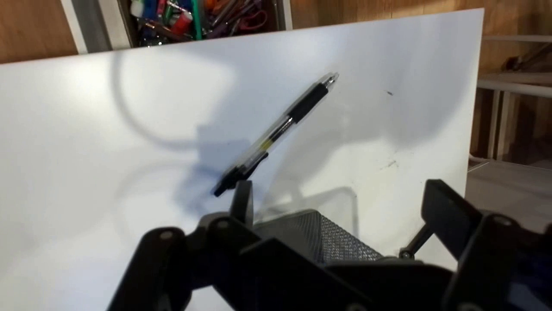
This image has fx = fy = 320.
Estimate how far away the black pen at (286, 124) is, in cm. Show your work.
Real span ≈ 14.5 cm
Edge pixels: (215, 195), (338, 74)
Apparent span = √((338 − 215)² + (195 − 74)²) = 173 px
Distance = focal length × real span ÷ apparent span = 320 × 14.5 ÷ 173 = 26.8 cm
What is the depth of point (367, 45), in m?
0.270
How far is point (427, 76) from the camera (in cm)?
29.9
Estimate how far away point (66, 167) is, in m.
0.225
